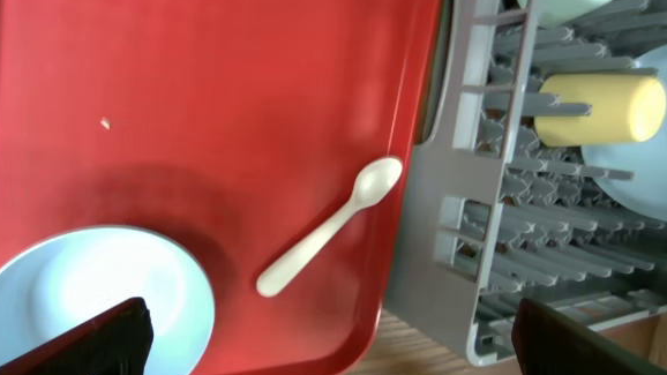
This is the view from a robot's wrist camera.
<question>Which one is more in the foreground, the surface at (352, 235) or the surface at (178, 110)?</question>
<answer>the surface at (178, 110)</answer>
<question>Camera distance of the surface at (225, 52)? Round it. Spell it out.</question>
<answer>twenty-five centimetres</answer>
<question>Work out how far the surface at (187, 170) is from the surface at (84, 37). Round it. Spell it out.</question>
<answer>ten centimetres</answer>
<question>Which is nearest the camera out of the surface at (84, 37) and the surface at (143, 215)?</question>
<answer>the surface at (84, 37)</answer>
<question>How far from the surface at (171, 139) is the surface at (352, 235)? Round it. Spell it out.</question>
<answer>seventeen centimetres</answer>
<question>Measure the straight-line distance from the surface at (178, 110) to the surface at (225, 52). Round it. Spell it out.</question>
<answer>five centimetres</answer>
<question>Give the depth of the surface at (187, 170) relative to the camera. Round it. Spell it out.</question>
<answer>twenty-six centimetres</answer>
